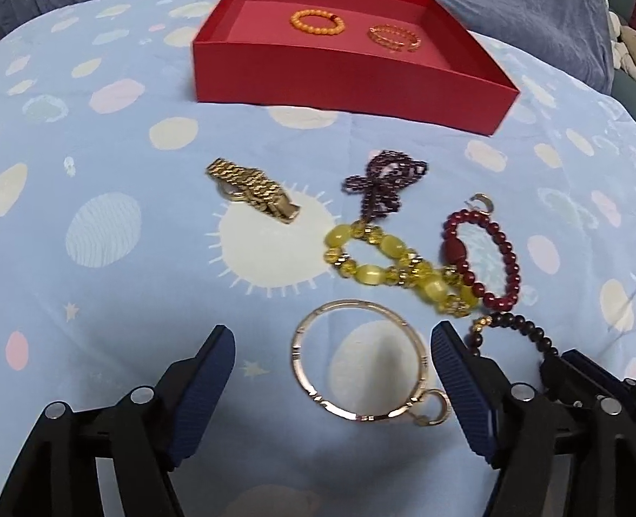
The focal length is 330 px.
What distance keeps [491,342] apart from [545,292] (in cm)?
6.0

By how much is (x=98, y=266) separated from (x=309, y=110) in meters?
0.169

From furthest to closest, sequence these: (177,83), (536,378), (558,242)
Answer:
(177,83), (558,242), (536,378)

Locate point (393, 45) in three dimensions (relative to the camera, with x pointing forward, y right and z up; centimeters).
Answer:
(29.3, 7.8, 22.4)

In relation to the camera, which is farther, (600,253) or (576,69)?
(576,69)

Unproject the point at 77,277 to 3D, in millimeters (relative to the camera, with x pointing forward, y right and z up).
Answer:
(137, -122, -11)

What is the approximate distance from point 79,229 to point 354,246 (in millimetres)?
152

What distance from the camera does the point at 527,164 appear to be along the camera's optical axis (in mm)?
234

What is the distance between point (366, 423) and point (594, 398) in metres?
0.111

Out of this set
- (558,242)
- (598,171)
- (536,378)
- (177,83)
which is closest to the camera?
(536,378)

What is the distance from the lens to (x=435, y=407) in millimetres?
135

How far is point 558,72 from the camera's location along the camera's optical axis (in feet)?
1.342

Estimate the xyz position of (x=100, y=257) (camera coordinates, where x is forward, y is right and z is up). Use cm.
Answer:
(14.4, -11.1, -0.1)

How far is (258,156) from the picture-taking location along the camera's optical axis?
7.49 inches

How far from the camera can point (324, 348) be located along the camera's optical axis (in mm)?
143

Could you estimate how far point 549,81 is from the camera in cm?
36.1

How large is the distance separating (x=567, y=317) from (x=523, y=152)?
0.153 m

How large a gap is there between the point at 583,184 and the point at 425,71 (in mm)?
200

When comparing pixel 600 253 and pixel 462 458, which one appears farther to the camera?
pixel 600 253

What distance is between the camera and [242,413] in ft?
0.406

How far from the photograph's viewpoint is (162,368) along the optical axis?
0.415ft

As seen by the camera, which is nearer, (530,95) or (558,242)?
(558,242)

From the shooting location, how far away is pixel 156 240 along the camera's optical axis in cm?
15.4
